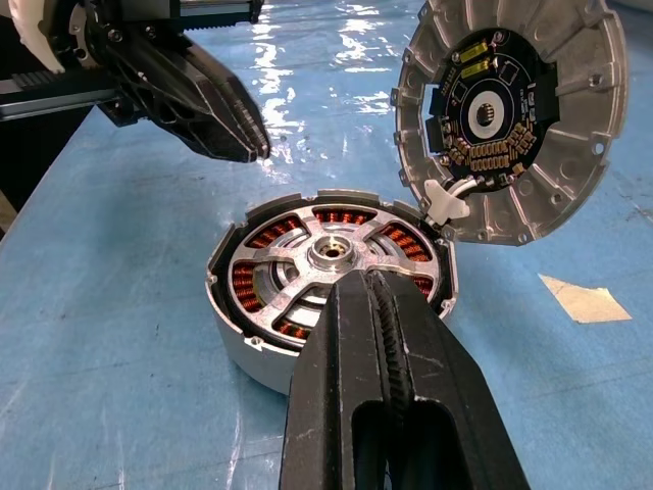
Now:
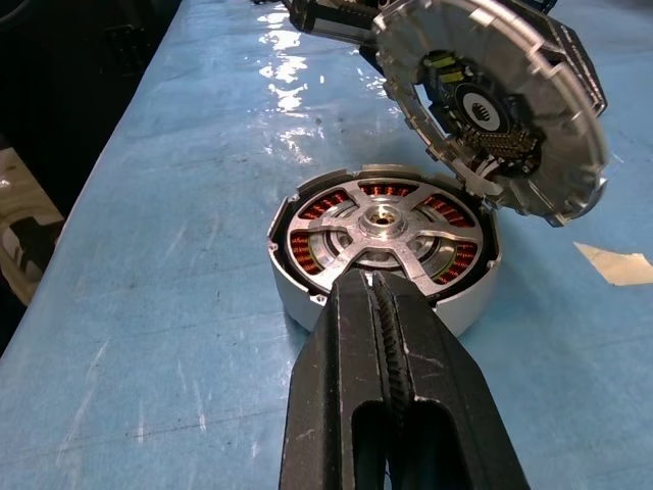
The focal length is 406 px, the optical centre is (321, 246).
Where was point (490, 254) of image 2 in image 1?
[445, 292]
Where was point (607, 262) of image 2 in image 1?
[571, 297]
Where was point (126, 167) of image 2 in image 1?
[74, 182]
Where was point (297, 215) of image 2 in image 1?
[243, 244]
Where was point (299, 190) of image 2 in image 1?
[248, 215]
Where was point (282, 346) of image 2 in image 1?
[220, 389]
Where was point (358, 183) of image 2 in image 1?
[313, 209]
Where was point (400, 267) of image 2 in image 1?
hidden
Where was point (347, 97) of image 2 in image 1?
[315, 114]
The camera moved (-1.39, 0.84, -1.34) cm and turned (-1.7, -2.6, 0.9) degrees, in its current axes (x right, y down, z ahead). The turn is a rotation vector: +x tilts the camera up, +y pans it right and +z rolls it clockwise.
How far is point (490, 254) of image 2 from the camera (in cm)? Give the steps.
Match in image 1: (445, 292)
Lens distortion: small
Without the rotation = (445, 292) rotated by (1.7, 2.6, -0.9) degrees = (466, 278)
Parallax in x = 466 − 490 = -24 px
Pixels from centre = 466 − 321 = 145 px
Depth = (focal length × move right − pixels from centre × move ahead) ÷ parallax = (406 × (-1.39) − 145 × (-1.34)) ÷ (-24) = (-564.34 − (-194.3)) ÷ (-24) = -370.04 ÷ (-24) = 15.4 cm
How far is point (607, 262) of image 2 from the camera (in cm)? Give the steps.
Match in image 1: (571, 297)
Lens distortion: small
Without the rotation = (571, 297) rotated by (1.7, 2.6, -0.9) degrees = (597, 282)
Parallax in y = 282 − 262 = 20 px
Pixels from centre = 282 − 246 = 36 px
Depth = (focal length × move down − pixels from centre × move ahead) ÷ parallax = (406 × 0.84 − 36 × (-1.34)) ÷ 20 = (341.04 − (-48.24)) ÷ 20 = 389.28 ÷ 20 = 19.5 cm
